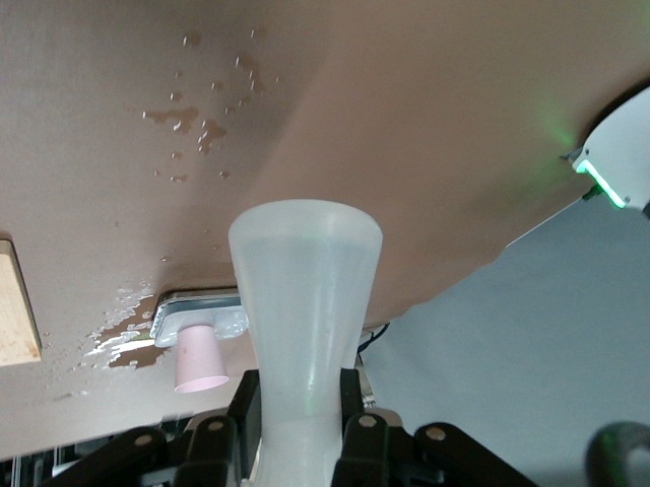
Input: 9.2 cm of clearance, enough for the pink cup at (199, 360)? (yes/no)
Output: yes
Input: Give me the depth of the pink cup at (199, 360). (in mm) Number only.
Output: 559
